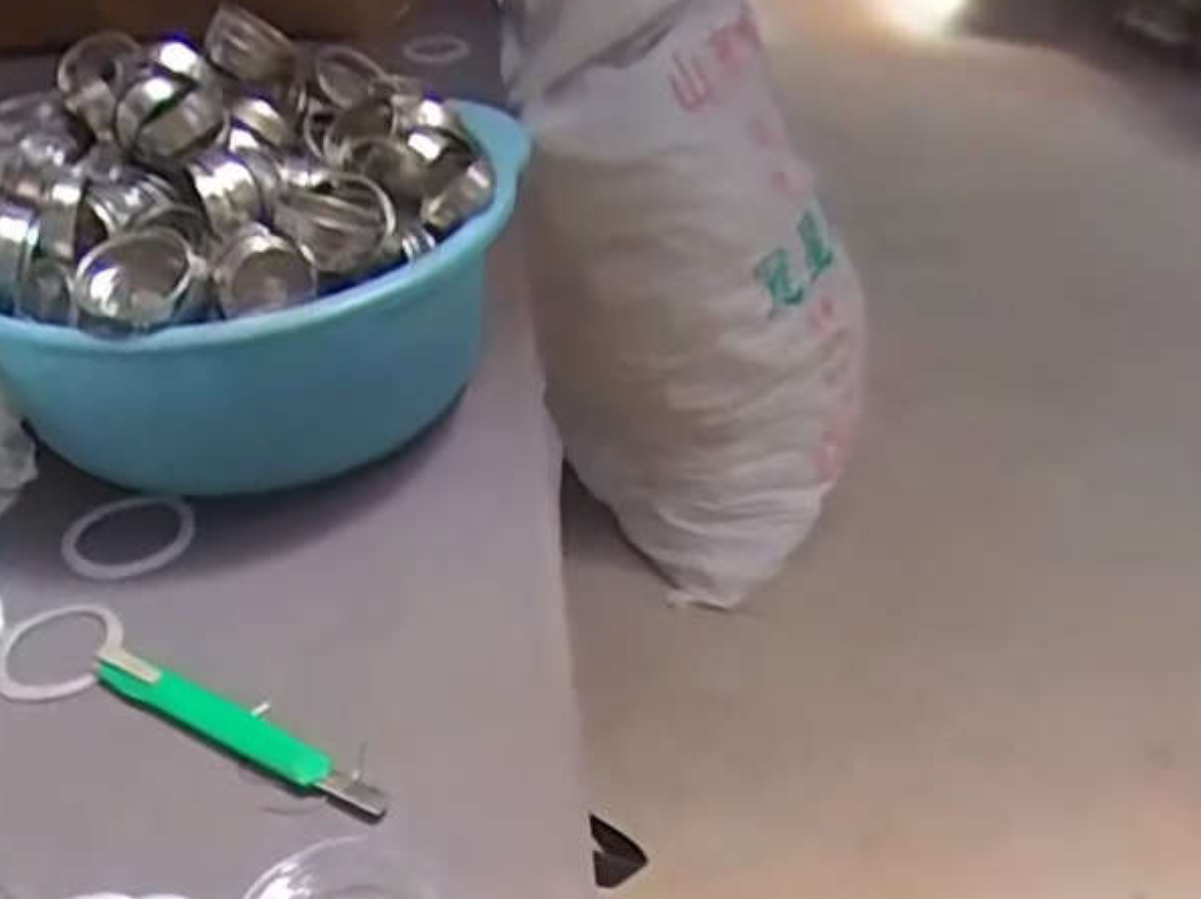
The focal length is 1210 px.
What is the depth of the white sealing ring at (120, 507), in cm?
56.7
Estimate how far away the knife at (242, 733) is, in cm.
47.0
